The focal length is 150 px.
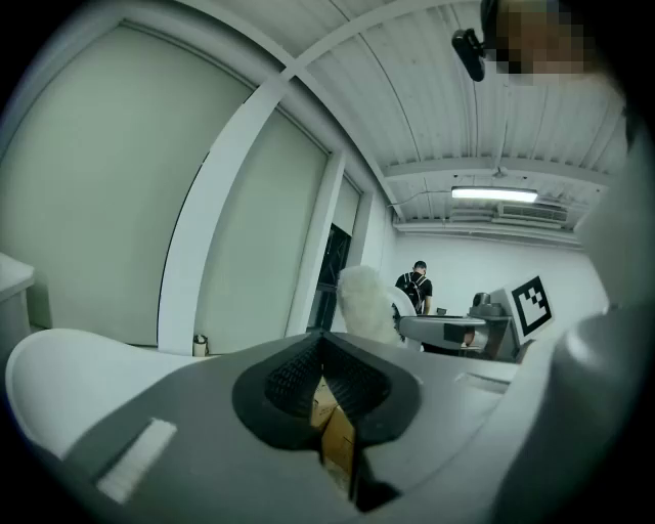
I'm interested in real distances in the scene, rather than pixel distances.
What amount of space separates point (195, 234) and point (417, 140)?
2130mm

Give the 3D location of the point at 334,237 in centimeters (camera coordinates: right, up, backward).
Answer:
(11.1, 30.7, -200.7)

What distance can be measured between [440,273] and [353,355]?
3.20m

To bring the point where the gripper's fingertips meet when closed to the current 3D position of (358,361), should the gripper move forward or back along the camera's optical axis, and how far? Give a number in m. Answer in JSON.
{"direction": "back", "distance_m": 0.042}

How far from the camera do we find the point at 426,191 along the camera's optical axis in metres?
2.04

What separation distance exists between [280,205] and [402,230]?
2496 millimetres

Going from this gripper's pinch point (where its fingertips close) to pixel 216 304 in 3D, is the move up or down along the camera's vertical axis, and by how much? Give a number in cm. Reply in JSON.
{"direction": "down", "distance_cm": 22.3}

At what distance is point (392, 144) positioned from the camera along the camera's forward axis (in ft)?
4.80

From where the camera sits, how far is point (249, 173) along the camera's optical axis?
0.91 metres

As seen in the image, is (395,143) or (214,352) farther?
(395,143)

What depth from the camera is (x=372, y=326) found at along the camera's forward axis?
0.17m

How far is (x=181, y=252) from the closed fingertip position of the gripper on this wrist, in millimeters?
838

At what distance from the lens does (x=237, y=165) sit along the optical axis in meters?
0.72

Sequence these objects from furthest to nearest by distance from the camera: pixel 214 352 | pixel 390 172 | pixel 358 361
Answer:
pixel 390 172 > pixel 214 352 > pixel 358 361

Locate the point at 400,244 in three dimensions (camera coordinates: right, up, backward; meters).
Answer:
(1.527, 0.351, -2.954)

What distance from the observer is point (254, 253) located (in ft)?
3.37

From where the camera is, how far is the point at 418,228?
8.473ft

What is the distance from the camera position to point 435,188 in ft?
6.27

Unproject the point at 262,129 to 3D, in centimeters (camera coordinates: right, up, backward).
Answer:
(-46.7, 97.9, -89.1)

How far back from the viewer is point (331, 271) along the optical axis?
2071 mm

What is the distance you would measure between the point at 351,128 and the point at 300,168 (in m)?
0.66

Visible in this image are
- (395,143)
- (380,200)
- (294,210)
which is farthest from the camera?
(380,200)

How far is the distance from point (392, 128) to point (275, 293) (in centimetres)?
198.9

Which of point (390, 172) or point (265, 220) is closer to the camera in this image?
point (265, 220)

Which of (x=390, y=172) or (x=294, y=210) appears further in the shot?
(x=390, y=172)

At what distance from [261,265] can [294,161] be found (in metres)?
0.91

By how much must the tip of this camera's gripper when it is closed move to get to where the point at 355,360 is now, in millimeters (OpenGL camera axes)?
(7, 3, 40)
